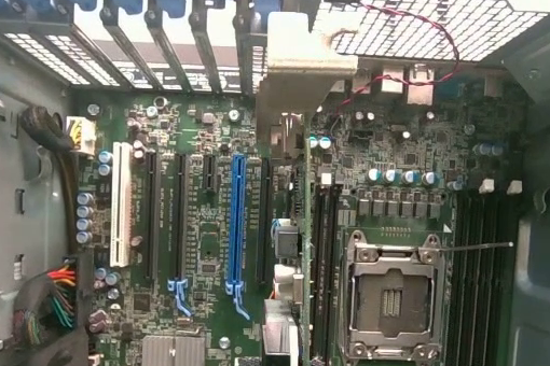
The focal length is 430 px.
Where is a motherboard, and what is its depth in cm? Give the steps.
Location: (188, 211)
Endpoints: (92, 249), (513, 255)
Apparent size = sqrt((513 - 92)**2 + (255 - 249)**2) = 421 px
True size ~ 30.7 cm
Distance from the camera = focal length * true size / apparent size = 430 * 30.7 / 421 = 31.4 cm
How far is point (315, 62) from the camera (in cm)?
11.2
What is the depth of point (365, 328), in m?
0.310
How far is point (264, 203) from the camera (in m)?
0.304
